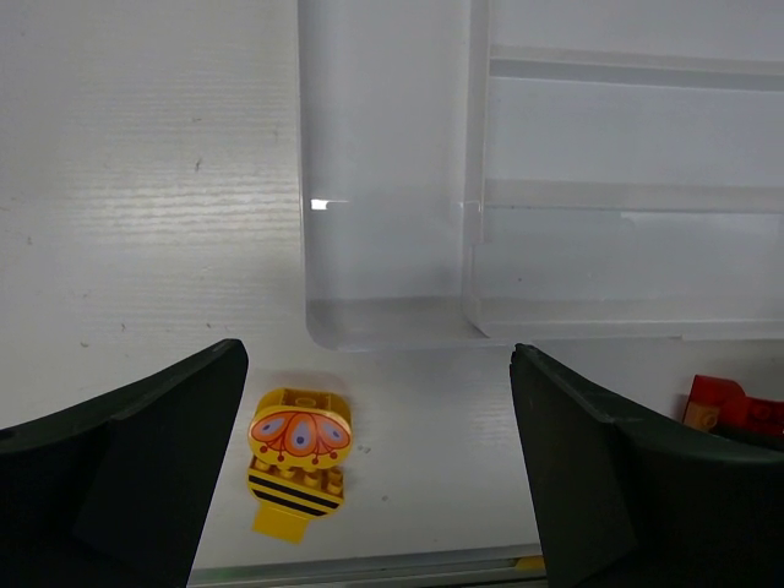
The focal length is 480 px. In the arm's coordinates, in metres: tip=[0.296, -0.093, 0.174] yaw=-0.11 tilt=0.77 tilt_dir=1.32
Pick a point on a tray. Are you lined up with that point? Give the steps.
Tray: at (475, 221)
Spot straight below the gripper: (348, 294)
Offset right in the picture ≈ 0.081 m
Offset up in the picture ≈ 0.047 m
Picture right, in the arm's axes = (cos(yaw), sin(yaw)) = (cos(-0.11), sin(-0.11)) = (0.994, -0.110)
Picture up, in the arm's axes = (-sin(yaw), cos(yaw)) = (0.110, 0.994)
Move = offset right × picture right + offset up × picture up = 0.081 × (0.994, -0.110) + 0.047 × (0.110, 0.994) = (0.086, 0.038) m
New position = tip + move = (0.296, -0.093) + (0.086, 0.038) = (0.382, -0.055) m
Distance to move = √(0.086² + 0.038²) = 0.094 m
Lined up (within 0.02 m)? 0.094 ≥ 0.02, so no
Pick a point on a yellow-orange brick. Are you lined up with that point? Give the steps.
Yellow-orange brick: at (298, 459)
Spot straight below the gripper: (348, 294)
Offset right in the picture ≈ -0.032 m
Offset up in the picture ≈ -0.098 m
Picture right, in the arm's axes = (cos(yaw), sin(yaw)) = (cos(-0.11), sin(-0.11)) = (0.994, -0.110)
Picture up, in the arm's axes = (-sin(yaw), cos(yaw)) = (0.110, 0.994)
Move = offset right × picture right + offset up × picture up = -0.032 × (0.994, -0.110) + (-0.098) × (0.110, 0.994) = (-0.043, -0.094) m
New position = tip + move = (0.296, -0.093) + (-0.043, -0.094) = (0.253, -0.187) m
Distance to move = √((-0.043)² + (-0.094)²) = 0.103 m
Lined up (within 0.02 m)? 0.103 ≥ 0.02, so no
